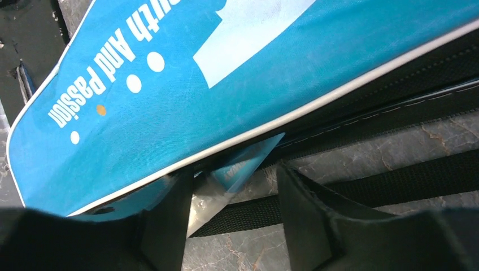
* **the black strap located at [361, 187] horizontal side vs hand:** right
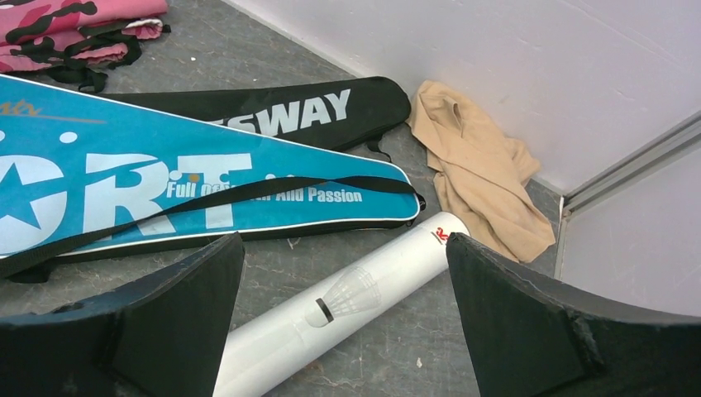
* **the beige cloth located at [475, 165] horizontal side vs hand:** right
